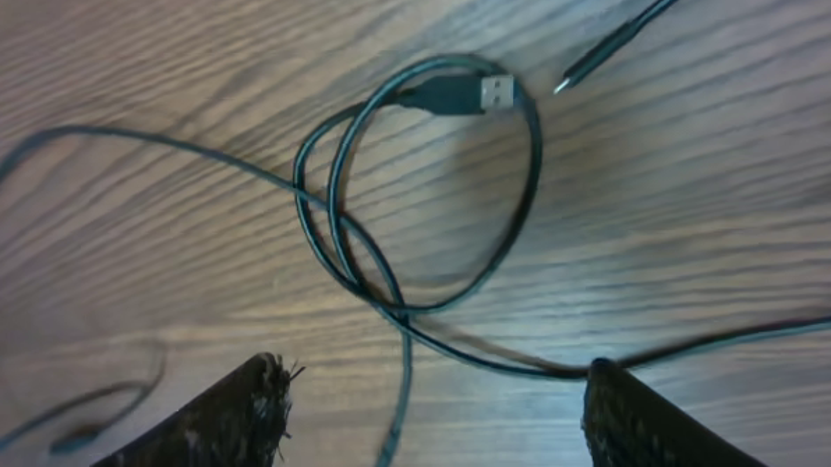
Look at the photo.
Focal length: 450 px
What advance is still needed to bring the fingertips level with the flat silver-tipped USB plug located at (471,96)?
122 mm
Is the gripper pointing at the flat silver-tipped USB plug located at (471,96) tightly enough, meaning within 20 mm? True or false?
false
